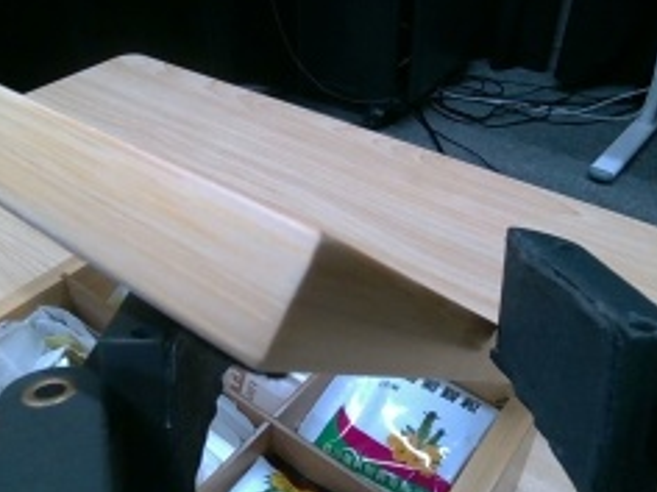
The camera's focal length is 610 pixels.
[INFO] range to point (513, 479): 0.27 m
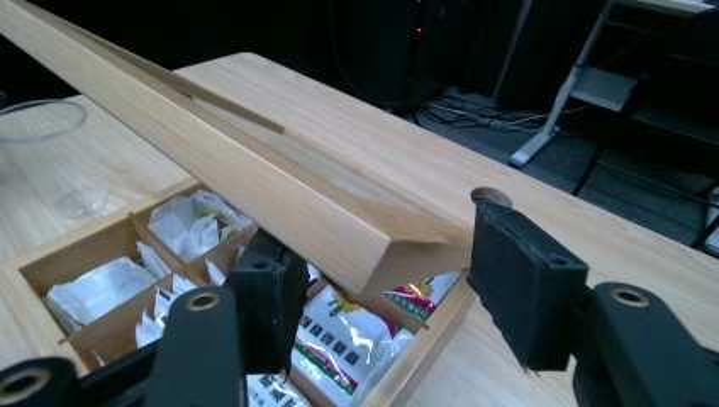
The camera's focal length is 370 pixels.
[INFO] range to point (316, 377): 0.20 m
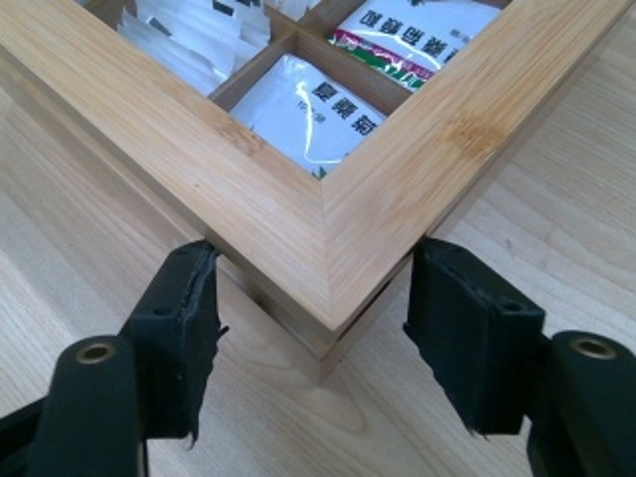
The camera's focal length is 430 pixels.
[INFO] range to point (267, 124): 0.14 m
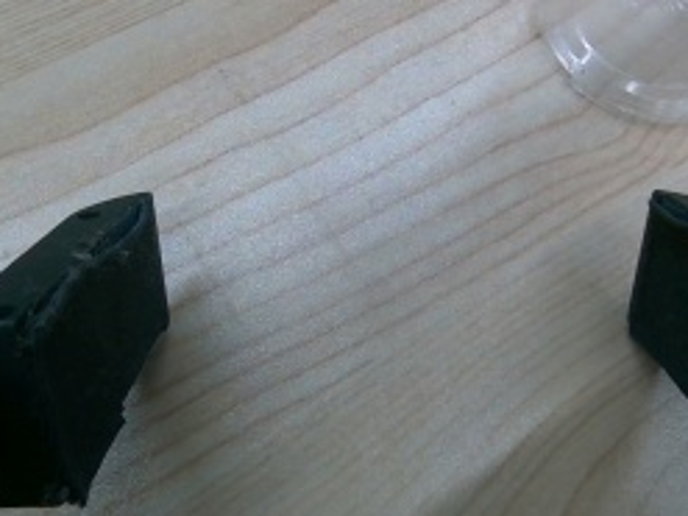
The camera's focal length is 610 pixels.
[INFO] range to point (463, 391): 0.10 m
